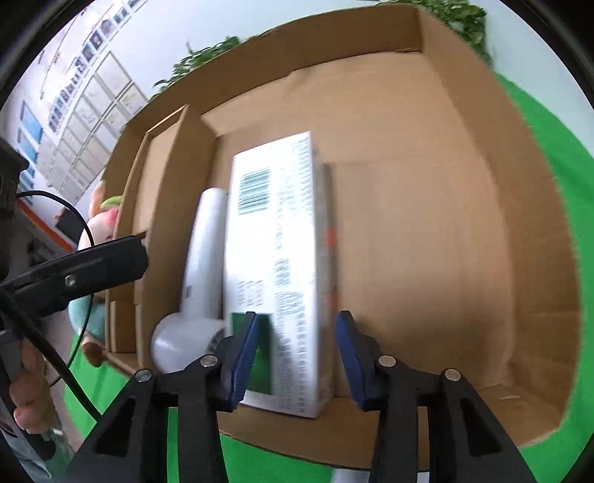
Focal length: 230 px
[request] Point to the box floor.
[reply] (x=427, y=242)
